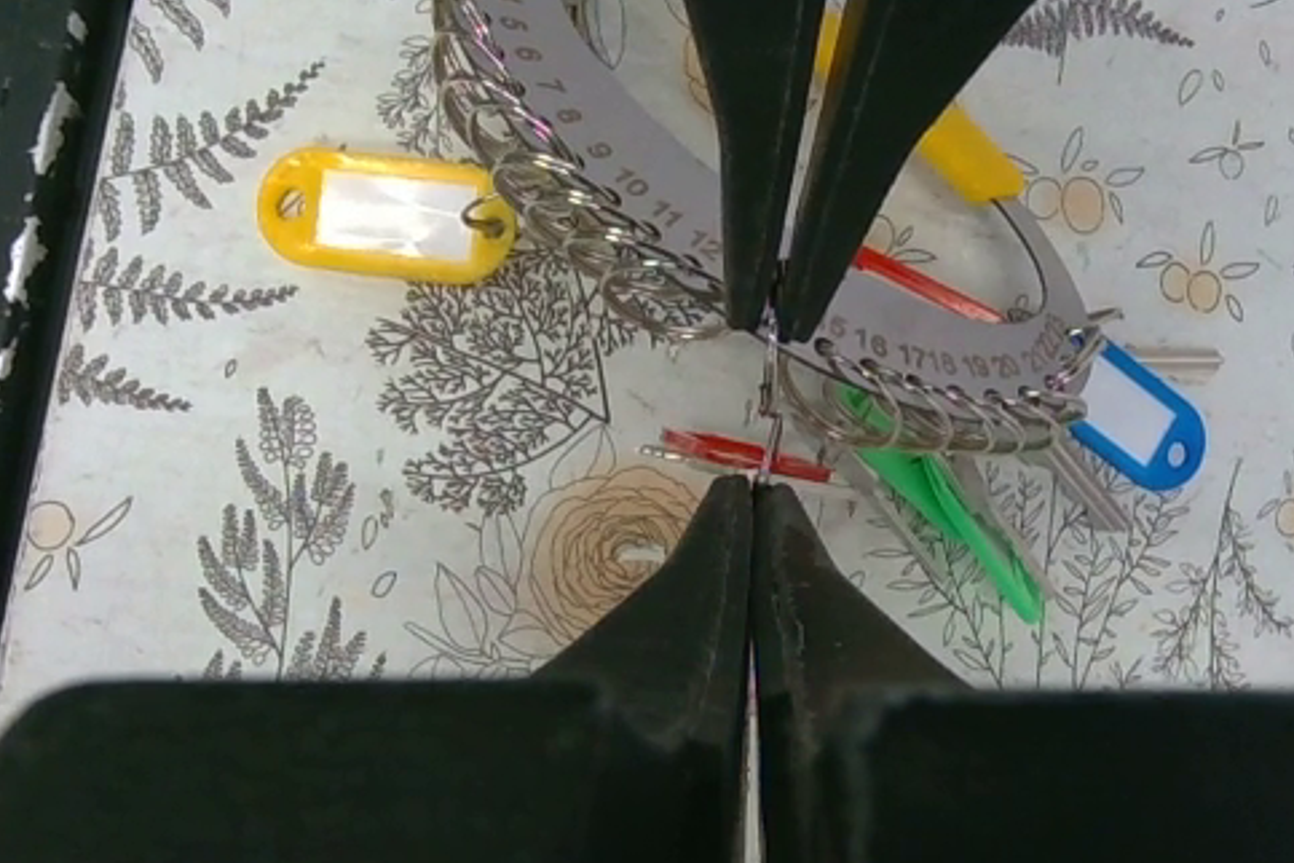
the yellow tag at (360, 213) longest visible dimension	5 cm
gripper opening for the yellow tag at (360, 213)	2 cm
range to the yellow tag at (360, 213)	19 cm
